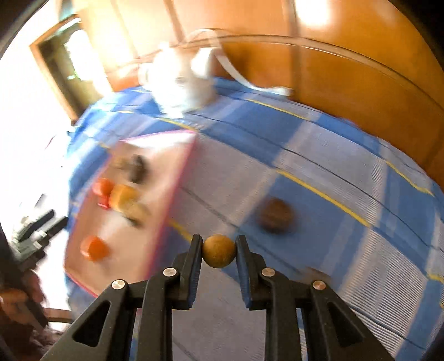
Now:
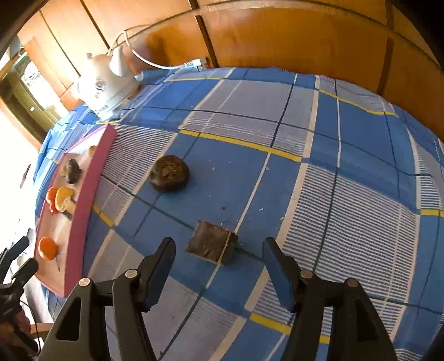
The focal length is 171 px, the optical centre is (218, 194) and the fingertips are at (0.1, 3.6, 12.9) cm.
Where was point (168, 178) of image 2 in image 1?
[273, 219]
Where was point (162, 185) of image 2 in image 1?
[265, 224]
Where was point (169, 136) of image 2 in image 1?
[262, 169]
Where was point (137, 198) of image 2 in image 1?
[234, 229]
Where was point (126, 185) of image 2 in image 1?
[217, 209]
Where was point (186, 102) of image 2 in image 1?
[276, 136]
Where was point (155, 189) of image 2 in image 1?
[256, 224]
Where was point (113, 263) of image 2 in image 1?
[200, 288]
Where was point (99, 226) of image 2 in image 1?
[179, 244]
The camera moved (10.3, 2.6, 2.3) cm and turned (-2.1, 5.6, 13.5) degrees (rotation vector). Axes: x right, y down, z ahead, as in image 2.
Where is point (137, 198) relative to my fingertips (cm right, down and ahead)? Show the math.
Match in image 1: (234, 229)
Lens distortion: too large to triangulate
Depth ≈ 18.9 cm
Right of the camera ≈ -9.8 cm
Down from the camera ≈ 0.6 cm
From the fingertips = (right, down, depth) - fingertips = (-9.8, 0.6, 18.9) - (0.1, 3.6, 12.9) = (-9.9, -3.0, 6.0) cm
Between the fingers? no
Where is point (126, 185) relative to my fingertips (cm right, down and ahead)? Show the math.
Match in image 1: (217, 209)
Lens distortion: too large to triangulate
Depth ≈ 20.4 cm
Right of the camera ≈ -12.2 cm
Down from the camera ≈ -1.2 cm
From the fingertips = (right, down, depth) - fingertips = (-12.2, -1.2, 20.4) - (0.1, 3.6, 12.9) = (-12.3, -4.8, 7.5) cm
Between the fingers? no
